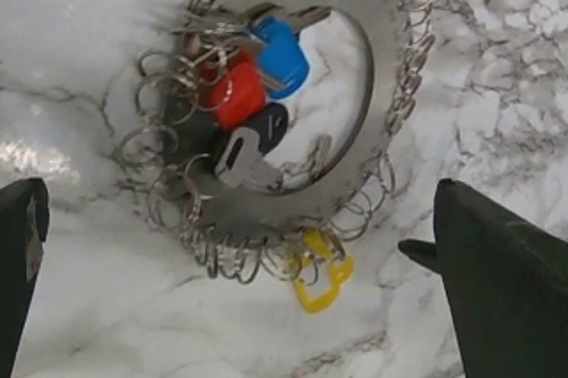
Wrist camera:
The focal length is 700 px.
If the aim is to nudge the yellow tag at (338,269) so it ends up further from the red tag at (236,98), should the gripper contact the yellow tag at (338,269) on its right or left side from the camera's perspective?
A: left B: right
A
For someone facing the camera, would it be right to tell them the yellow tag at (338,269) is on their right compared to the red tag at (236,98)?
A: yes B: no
B
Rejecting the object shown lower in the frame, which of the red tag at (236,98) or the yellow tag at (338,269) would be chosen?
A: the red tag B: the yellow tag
A
